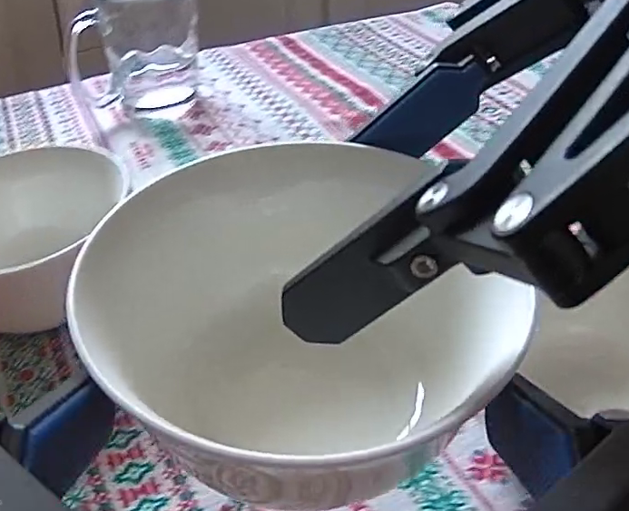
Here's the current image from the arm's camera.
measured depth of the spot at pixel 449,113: 19.0 cm
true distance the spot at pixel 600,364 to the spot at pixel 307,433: 14.8 cm
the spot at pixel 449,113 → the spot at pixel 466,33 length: 2.4 cm
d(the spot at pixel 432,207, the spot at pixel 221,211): 9.2 cm
